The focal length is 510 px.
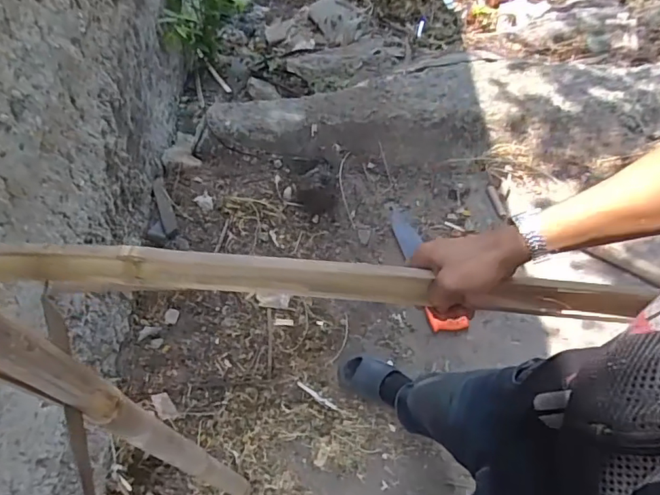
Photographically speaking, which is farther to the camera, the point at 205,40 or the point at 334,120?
the point at 205,40

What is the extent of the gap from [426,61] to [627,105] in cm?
76.1

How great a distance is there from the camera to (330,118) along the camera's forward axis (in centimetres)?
186.9

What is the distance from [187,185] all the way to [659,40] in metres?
1.991

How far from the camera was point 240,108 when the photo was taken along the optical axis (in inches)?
75.21

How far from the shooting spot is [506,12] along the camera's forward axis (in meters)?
2.574

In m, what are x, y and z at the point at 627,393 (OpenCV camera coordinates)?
(0.153, 0.076, 0.278)

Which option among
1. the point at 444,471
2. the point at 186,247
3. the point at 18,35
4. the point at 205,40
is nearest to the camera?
the point at 18,35

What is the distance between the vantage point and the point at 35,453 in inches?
39.78

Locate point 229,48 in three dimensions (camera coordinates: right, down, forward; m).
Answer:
(-0.511, -1.004, 2.544)

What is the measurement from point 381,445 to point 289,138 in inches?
42.54

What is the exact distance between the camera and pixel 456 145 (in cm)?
186.6

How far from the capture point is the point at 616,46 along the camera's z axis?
2.218 meters

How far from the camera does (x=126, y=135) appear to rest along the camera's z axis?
162.2cm

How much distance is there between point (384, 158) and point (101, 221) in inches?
39.45

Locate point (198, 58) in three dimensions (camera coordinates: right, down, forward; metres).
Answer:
(-0.648, -0.926, 2.464)

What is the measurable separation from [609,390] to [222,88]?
89.30 inches

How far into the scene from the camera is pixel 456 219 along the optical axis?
177.6 cm

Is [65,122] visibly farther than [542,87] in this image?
No

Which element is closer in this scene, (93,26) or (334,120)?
(93,26)

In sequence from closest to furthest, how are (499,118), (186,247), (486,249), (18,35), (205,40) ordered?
(486,249) < (18,35) < (186,247) < (499,118) < (205,40)

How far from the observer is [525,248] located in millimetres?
546

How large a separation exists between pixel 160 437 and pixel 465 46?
2.118 m
